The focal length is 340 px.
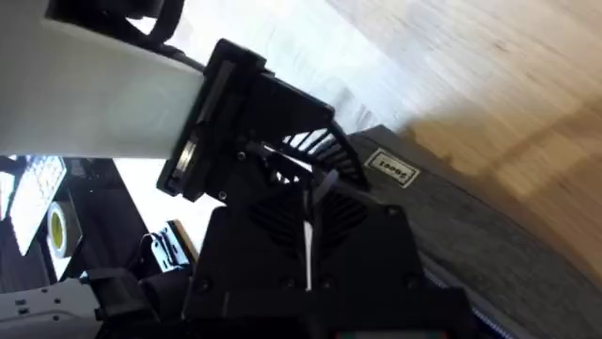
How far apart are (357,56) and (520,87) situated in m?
0.140

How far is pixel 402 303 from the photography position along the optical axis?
0.323 feet

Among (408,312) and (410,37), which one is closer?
(408,312)

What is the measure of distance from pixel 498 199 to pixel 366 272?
0.190 m

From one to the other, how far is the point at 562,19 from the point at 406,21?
0.111m

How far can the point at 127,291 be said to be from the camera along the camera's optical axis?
0.403 meters

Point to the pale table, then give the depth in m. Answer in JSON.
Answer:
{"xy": [470, 65], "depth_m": 0.267}

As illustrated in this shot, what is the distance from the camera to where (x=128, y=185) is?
0.613 meters

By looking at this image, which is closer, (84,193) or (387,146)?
(387,146)

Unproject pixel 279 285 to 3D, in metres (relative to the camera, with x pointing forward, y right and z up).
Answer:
(0.113, -0.008, -0.040)

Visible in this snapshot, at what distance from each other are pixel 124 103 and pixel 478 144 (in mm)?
242

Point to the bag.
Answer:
(489, 234)

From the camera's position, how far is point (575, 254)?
0.230 metres

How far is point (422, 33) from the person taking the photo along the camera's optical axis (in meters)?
0.289

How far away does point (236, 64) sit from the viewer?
7.20 inches

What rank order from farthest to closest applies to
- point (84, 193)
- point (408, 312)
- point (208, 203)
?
1. point (84, 193)
2. point (208, 203)
3. point (408, 312)

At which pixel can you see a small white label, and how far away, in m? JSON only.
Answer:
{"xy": [389, 169], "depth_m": 0.240}

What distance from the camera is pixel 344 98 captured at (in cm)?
33.7

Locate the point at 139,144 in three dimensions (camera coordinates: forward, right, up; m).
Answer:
(0.186, -0.089, 0.011)

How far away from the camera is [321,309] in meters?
0.096
